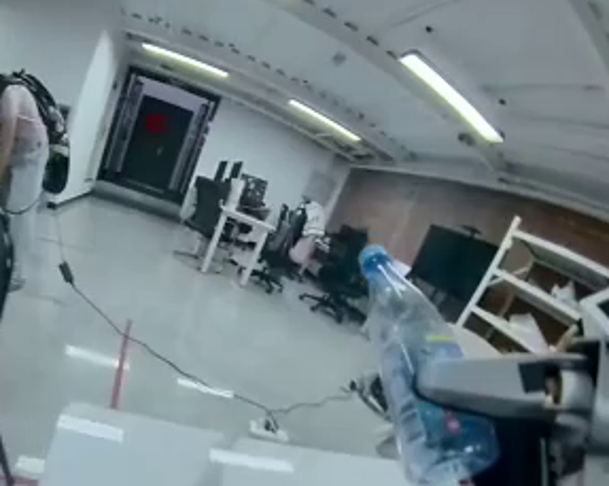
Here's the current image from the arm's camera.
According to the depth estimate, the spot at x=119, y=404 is 1.0 m from the camera.
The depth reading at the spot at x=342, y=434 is 1.6 m.
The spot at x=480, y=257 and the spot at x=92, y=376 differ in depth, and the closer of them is the spot at x=92, y=376.
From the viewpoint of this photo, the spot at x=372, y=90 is 4.4 m away.
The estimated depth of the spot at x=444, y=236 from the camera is 4.2 m.
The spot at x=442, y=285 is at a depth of 3.9 m.
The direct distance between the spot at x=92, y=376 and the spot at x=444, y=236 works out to 4.1 m.
